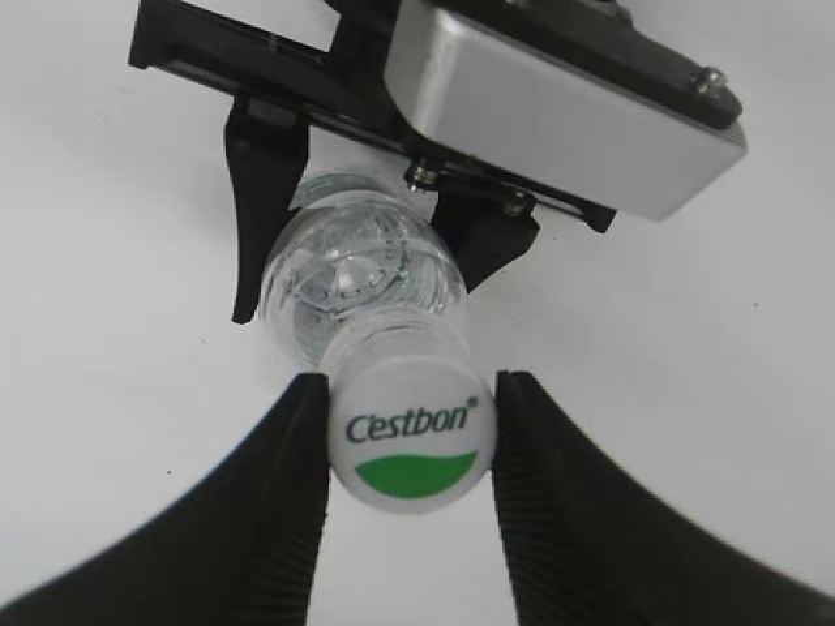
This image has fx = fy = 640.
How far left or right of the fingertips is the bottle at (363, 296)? 1.2 centimeters to the left
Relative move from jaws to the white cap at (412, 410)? 0.0 centimeters to the left; 1.0 centimeters up; 0.9 centimeters back
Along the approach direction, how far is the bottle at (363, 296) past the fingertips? 5.2 centimeters
